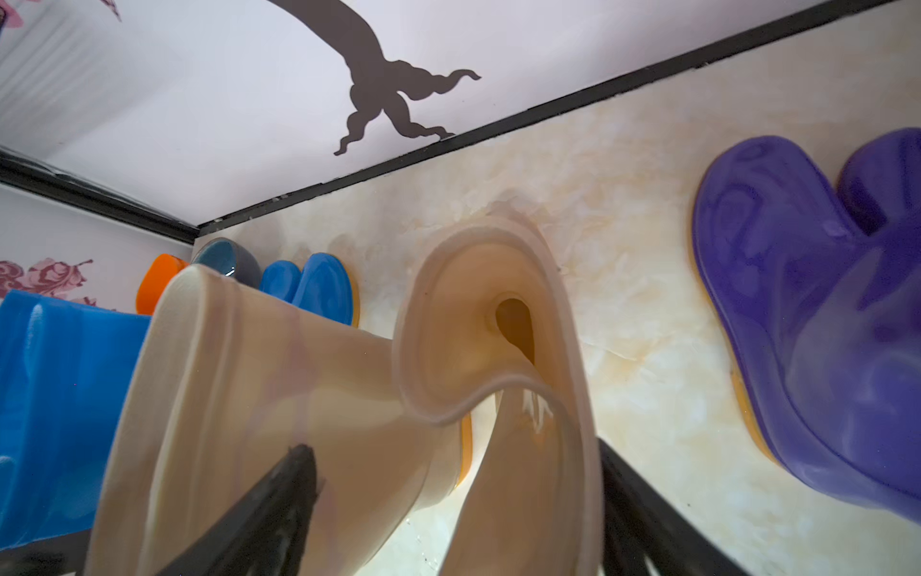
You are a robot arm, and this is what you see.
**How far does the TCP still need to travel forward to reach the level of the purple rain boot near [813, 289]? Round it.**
11 cm.

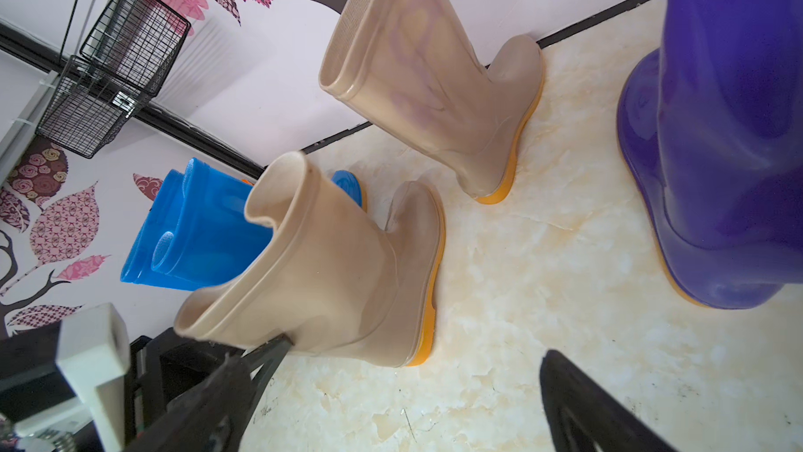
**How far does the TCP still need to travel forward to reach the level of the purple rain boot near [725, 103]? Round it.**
8 cm.

